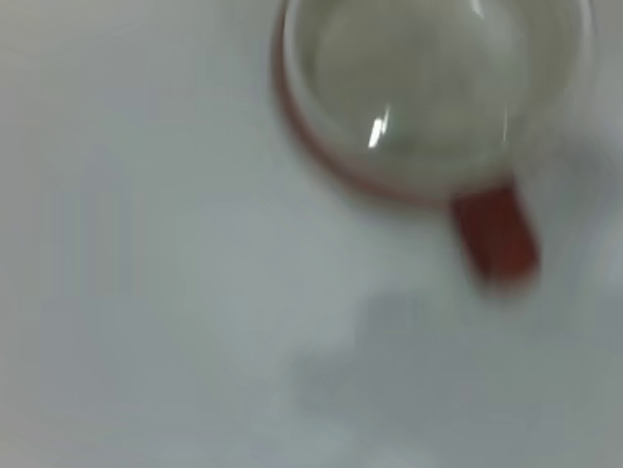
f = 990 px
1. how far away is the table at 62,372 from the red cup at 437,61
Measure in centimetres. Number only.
16.9
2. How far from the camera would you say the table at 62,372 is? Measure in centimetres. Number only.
35.3
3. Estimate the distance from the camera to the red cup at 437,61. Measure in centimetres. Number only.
33.1
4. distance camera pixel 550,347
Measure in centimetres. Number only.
34.3
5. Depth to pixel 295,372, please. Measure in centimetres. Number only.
34.9
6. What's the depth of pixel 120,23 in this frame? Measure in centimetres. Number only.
34.3
